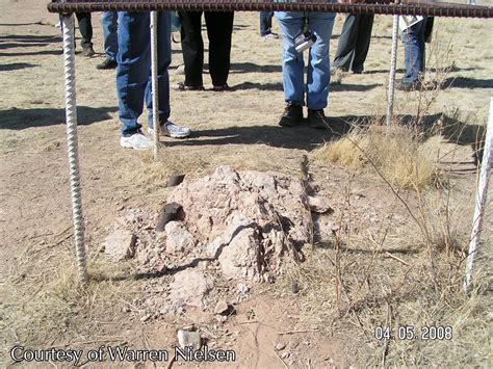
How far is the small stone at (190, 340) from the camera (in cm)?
218.2
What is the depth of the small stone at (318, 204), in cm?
311.1
